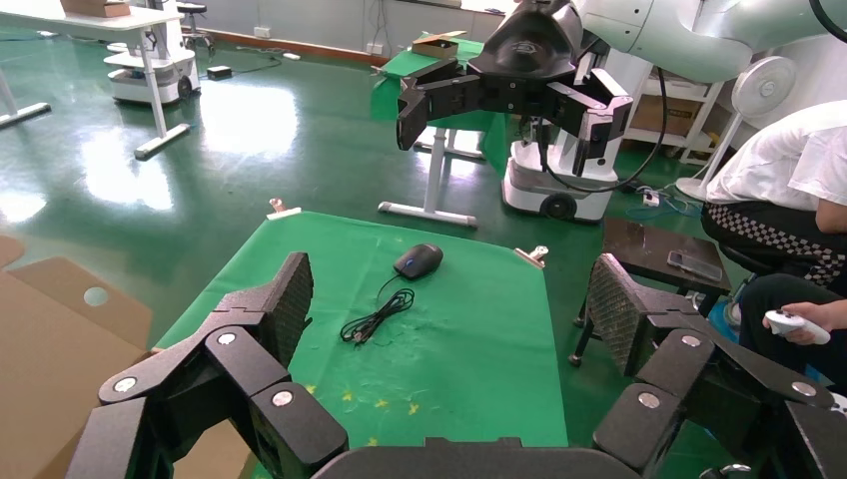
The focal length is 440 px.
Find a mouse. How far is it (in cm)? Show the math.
Position in the image: (419, 260)
Edges: (402, 276), (438, 246)
Size in the image = √((438 − 402)² + (276 − 246)²) = 47 px
Physical size ≈ 9.4 cm
Distance from the camera = focal length × physical size ÷ size in the image = 440 × 9.4 ÷ 47 = 88.0 cm
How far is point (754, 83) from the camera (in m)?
2.612
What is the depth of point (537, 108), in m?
0.313
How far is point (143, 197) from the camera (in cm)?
216.9
